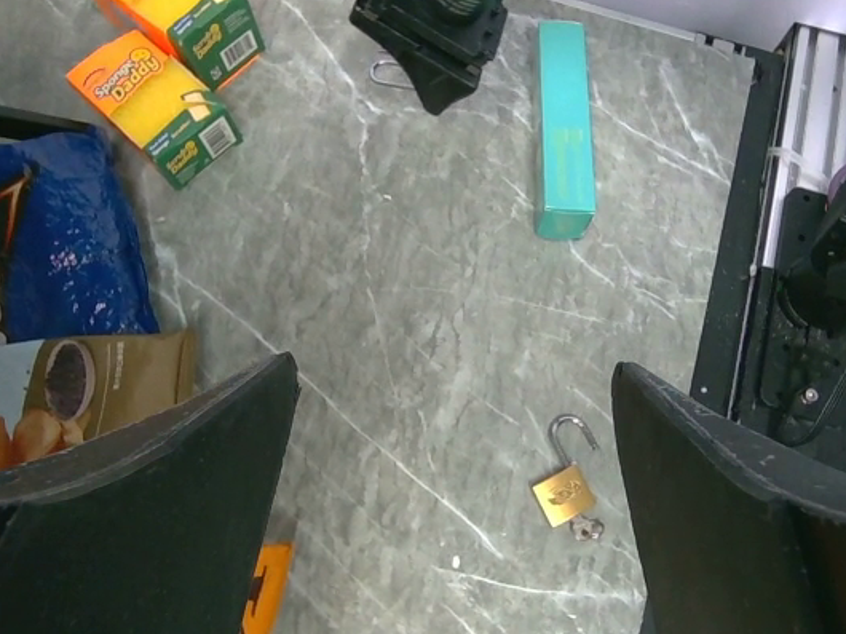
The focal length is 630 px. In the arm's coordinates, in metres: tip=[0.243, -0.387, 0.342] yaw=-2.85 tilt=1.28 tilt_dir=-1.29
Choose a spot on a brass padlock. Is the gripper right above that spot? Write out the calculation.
Brass padlock: pixel (564, 495)
Spot straight below the gripper: (452, 500)
Offset right in the image ≈ 0.079 m
Offset up in the image ≈ 0.002 m
Image right, in the arm's axes = (cos(yaw), sin(yaw)) = (cos(-2.85), sin(-2.85)) = (-0.958, -0.287)
Image up, in the arm's axes = (-sin(yaw), cos(yaw)) = (0.287, -0.958)
Move = offset right × image right + offset up × image up = 0.079 × (-0.958, -0.287) + 0.002 × (0.287, -0.958) = (-0.075, -0.025) m
New position = tip + move = (0.243, -0.387) + (-0.075, -0.025) = (0.168, -0.412) m
Distance to move = √((-0.075)² + (-0.025)²) = 0.079 m
Lined up (within 0.02 m)? 0.079 ≥ 0.02, so no
